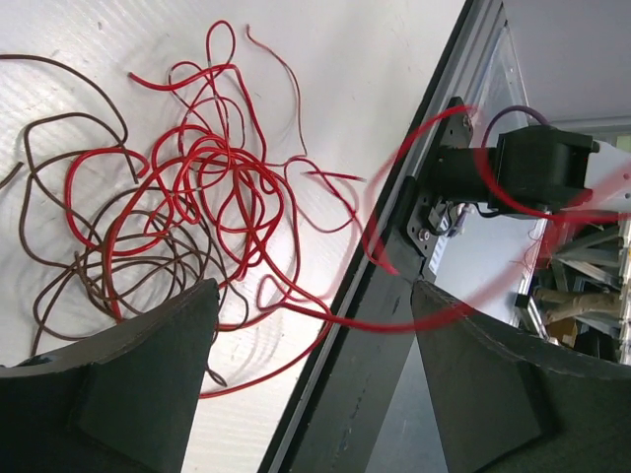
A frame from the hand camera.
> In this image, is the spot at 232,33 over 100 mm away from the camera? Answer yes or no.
yes
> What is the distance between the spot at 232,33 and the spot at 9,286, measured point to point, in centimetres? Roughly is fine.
19 cm
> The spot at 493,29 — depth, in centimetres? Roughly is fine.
55 cm
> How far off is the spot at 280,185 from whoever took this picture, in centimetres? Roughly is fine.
29 cm
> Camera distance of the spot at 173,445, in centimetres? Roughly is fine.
10 cm
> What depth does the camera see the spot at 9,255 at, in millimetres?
175 mm
